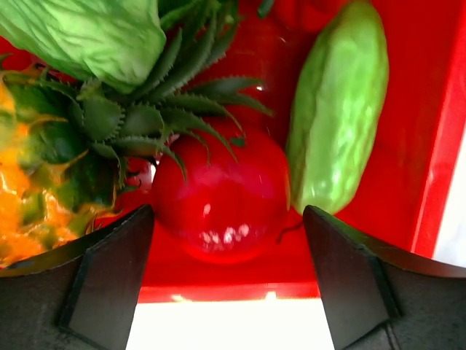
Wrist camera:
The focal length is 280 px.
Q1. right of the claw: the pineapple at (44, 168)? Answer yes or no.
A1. No.

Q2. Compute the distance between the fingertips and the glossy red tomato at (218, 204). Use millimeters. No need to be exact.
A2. 18 mm.

